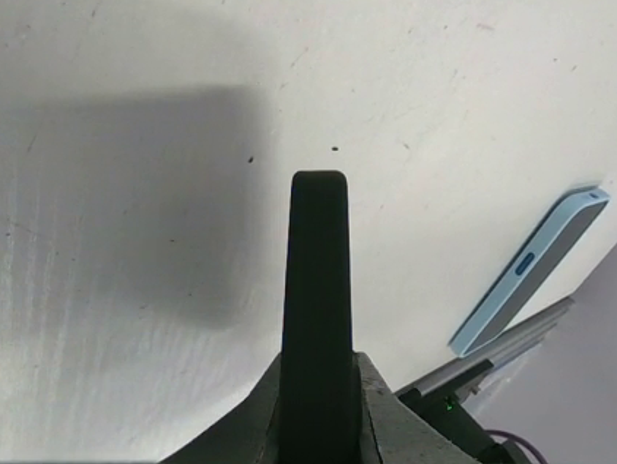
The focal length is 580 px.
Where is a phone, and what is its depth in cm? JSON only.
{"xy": [578, 208], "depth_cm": 35.9}
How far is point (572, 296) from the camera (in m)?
0.745
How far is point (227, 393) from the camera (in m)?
0.239
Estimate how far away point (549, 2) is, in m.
0.188
